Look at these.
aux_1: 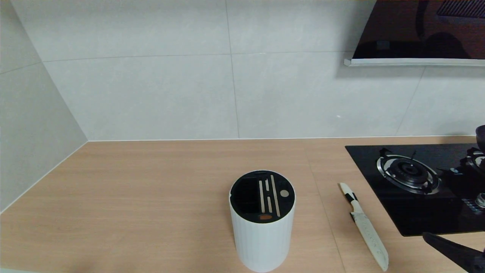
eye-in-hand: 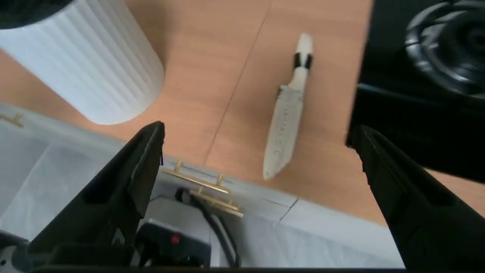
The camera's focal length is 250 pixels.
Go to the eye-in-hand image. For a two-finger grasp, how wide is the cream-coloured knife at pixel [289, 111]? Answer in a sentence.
It measures about 4.3 cm.
